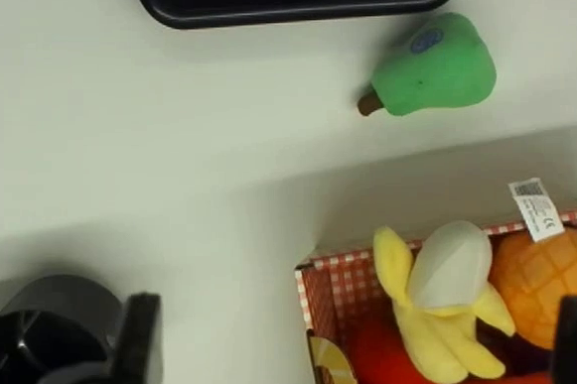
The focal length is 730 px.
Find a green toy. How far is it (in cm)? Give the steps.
Pixel: (437, 73)
Endpoints: (374, 71), (489, 55)
Span in pixels = sqrt((489 - 374)^2 + (71 - 55)^2) = 116 px
Actual span: about 8.0 cm
Depth = focal length * actual span / span in pixels = 730 * 8.0 / 116 = 50.3 cm
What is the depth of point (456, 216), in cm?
60.0
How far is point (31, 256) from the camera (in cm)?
59.9
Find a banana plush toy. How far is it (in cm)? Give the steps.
Pixel: (442, 292)
Endpoints: (427, 238), (467, 374)
Span in pixels = sqrt((467 - 427)^2 + (374 - 238)^2) = 142 px
Actual span: about 9.6 cm
Depth = focal length * actual span / span in pixels = 730 * 9.6 / 142 = 49.4 cm
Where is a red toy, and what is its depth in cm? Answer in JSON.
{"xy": [389, 376], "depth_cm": 53.7}
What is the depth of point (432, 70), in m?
0.516
